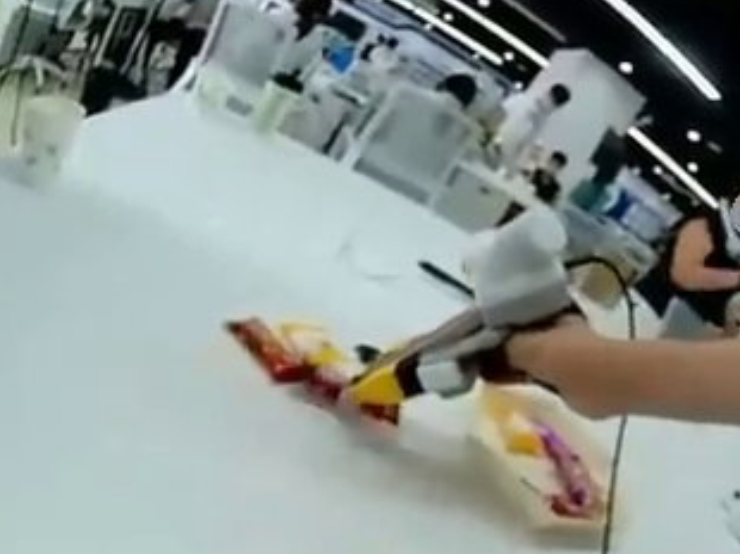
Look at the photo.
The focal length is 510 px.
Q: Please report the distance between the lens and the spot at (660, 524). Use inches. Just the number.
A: 18.8
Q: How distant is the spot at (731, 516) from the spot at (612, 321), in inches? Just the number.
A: 33.9
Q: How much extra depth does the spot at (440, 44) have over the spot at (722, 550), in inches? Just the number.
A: 201.7
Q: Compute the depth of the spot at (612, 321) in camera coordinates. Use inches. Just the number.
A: 53.6
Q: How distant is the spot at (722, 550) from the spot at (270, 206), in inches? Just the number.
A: 32.5
